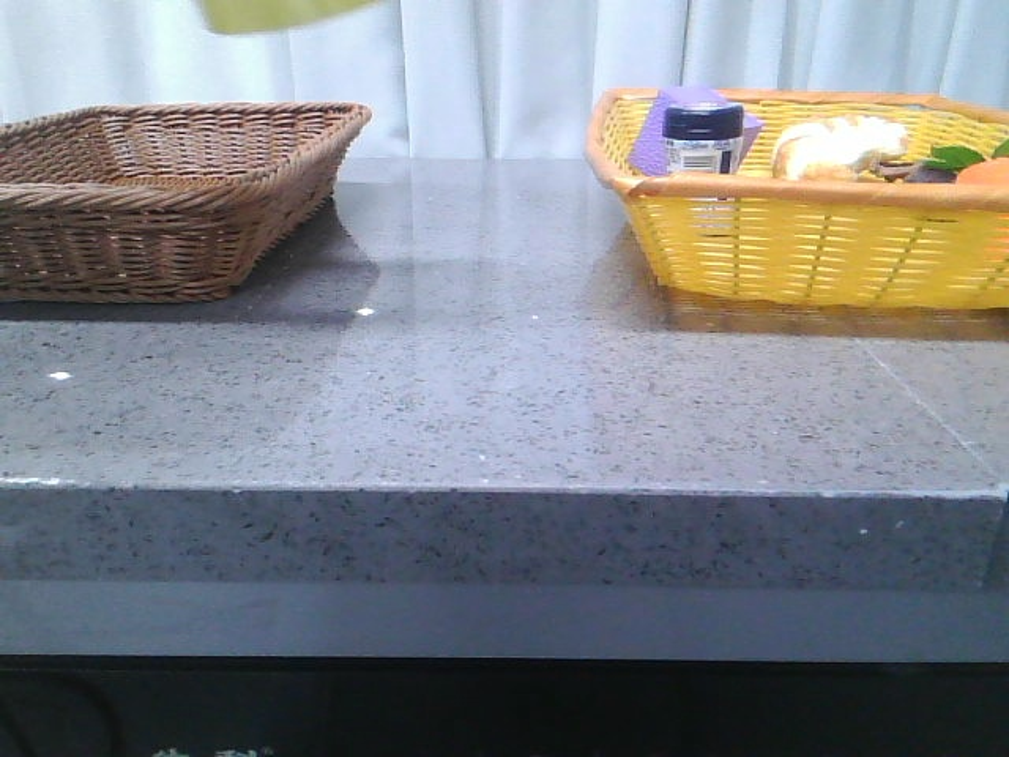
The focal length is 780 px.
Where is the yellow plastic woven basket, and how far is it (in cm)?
(763, 237), 34.7 cm
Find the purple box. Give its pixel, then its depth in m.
(648, 158), 0.579 m
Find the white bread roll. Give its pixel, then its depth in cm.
(830, 149), 58.1 cm
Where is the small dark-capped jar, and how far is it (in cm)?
(705, 139), 46.9 cm
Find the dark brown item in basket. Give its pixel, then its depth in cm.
(918, 174), 53.2 cm
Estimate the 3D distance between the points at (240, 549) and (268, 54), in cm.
68.9
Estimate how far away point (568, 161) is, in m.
0.849
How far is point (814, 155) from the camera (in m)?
0.571
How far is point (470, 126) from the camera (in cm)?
82.2
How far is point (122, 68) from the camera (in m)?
0.813
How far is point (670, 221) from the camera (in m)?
0.346
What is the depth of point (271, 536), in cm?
25.9
